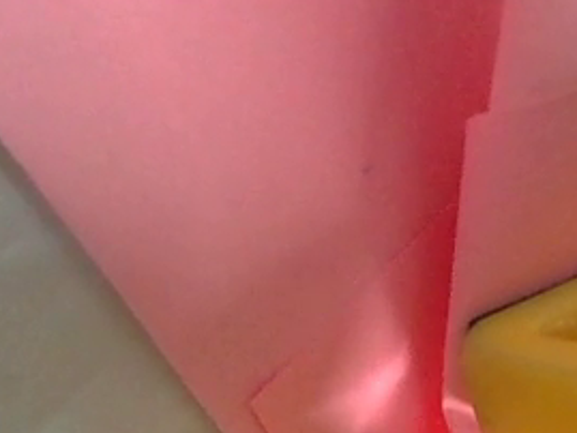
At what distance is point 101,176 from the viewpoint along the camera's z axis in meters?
0.069

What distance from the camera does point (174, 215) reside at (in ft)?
0.239

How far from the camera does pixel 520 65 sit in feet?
0.222

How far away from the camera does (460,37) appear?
0.271 feet

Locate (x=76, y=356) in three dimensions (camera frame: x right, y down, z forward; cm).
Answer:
(-1.7, 1.2, 7.2)

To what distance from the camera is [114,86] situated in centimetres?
6.7

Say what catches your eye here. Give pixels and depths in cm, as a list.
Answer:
- paper plane (239, 18): 7.1 cm

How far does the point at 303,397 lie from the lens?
85 mm

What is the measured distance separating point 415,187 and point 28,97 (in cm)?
3.8

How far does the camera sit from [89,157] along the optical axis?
0.222 ft

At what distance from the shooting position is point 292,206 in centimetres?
7.8

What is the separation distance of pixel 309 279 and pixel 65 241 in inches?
0.94

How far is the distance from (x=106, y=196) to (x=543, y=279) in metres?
0.040

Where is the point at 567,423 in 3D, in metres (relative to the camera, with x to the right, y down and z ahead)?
(0.023, 0.017, 0.068)

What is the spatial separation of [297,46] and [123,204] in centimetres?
2.0
